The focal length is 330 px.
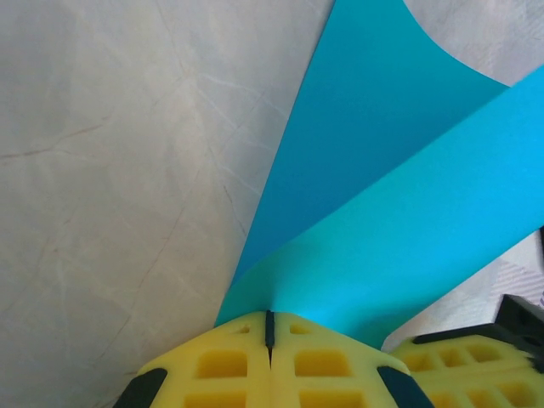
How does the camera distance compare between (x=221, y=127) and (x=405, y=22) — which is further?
(x=405, y=22)

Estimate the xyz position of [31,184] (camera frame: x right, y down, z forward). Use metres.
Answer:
(-0.035, -0.003, 0.050)

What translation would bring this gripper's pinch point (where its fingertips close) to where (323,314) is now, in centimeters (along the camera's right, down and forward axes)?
(1.6, -0.1, 1.0)

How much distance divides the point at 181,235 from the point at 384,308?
84mm

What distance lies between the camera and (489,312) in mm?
283

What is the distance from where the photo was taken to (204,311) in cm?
7.9

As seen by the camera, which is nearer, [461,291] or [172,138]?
[172,138]

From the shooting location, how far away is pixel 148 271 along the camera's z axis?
6.6 centimetres

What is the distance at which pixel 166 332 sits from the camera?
73 mm

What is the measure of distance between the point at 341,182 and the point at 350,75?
0.027 meters

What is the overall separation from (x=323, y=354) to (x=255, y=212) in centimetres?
3.4

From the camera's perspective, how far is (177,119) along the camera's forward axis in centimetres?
6.1

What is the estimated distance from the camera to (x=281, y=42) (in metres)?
0.071

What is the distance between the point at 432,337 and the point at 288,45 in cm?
12.7

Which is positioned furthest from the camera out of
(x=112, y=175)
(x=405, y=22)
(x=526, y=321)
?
(x=526, y=321)

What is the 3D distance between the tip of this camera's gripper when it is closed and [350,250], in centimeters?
3.2

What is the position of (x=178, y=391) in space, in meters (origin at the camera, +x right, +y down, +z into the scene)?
(-0.015, 0.031, 0.056)

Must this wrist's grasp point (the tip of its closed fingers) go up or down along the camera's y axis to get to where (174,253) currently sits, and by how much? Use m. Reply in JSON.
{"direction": "up", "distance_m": 0.025}

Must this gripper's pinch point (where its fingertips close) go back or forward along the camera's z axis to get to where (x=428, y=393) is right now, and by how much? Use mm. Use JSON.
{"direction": "forward", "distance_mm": 18}

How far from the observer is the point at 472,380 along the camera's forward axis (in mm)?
111

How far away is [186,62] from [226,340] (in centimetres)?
5.7

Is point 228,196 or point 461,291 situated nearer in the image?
point 228,196

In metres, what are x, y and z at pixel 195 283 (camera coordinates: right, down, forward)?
(-0.016, 0.018, 0.075)

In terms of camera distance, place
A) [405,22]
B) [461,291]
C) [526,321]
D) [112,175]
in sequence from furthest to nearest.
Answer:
[461,291]
[526,321]
[405,22]
[112,175]

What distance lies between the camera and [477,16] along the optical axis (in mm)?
122

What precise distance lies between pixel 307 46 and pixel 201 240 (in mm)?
50

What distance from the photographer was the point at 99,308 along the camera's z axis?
6.2 centimetres
